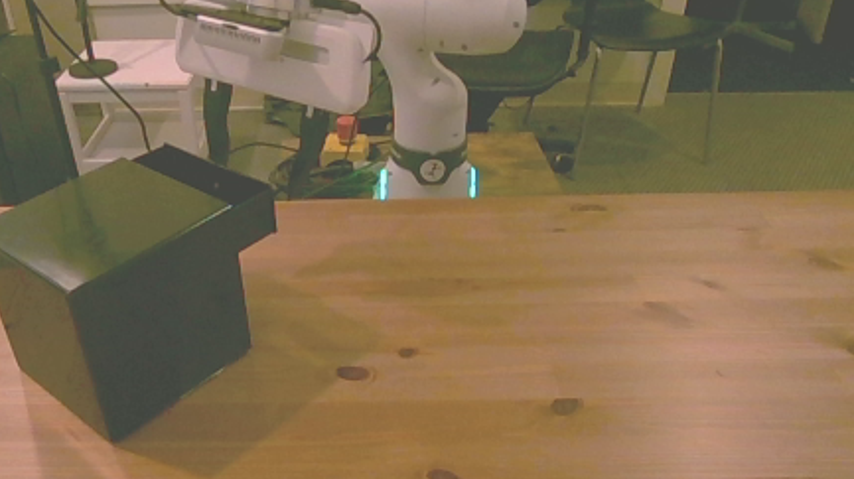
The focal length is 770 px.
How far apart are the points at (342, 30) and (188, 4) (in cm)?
15.9
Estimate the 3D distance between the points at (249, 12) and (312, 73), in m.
0.078
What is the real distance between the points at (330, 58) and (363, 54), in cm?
3.0
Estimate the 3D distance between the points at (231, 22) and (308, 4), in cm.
8.2
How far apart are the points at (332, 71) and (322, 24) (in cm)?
4.1
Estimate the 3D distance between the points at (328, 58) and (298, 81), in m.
0.036
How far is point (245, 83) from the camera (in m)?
0.723
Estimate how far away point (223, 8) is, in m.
0.698
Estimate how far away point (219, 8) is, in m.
0.700
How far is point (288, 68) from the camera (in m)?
0.695
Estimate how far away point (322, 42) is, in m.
0.671
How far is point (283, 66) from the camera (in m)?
0.697
